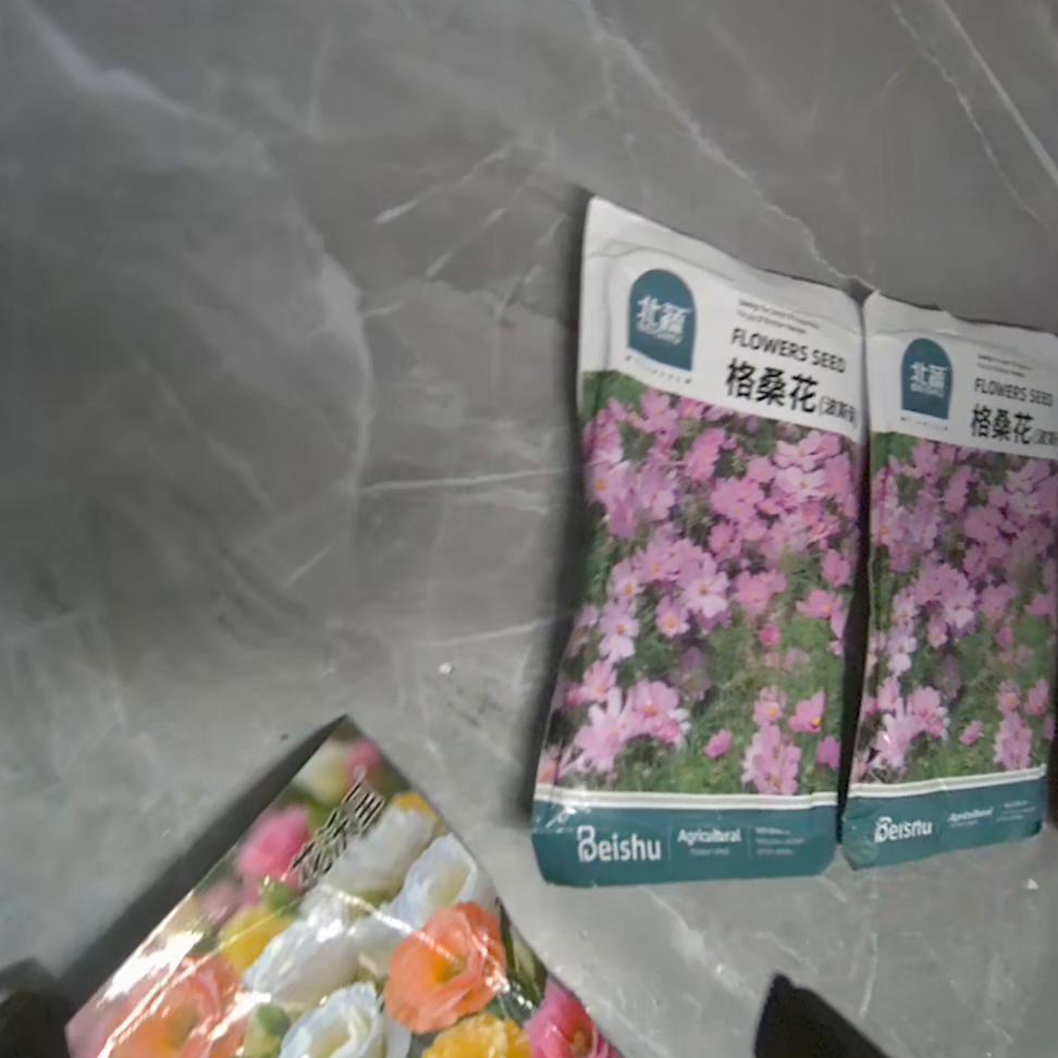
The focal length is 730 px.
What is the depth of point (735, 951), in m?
0.229
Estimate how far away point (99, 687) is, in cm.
16.2
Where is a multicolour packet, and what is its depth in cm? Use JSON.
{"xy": [690, 747], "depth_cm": 21.1}
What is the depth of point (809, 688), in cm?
23.0
